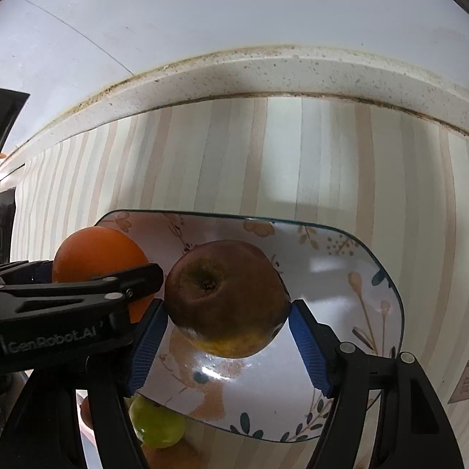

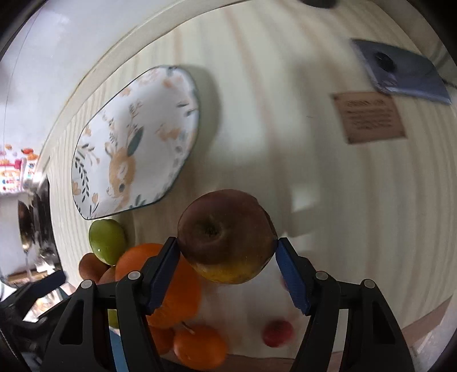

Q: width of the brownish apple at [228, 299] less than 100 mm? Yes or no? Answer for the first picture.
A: yes
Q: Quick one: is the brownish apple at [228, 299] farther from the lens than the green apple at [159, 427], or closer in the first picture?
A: closer
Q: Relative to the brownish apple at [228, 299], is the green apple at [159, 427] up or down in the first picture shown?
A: down
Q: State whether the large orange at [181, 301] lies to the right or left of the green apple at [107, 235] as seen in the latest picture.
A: right
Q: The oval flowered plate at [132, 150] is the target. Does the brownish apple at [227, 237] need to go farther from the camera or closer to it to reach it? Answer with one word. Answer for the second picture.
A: farther
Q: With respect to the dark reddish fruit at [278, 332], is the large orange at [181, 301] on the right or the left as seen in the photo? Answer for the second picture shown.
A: left
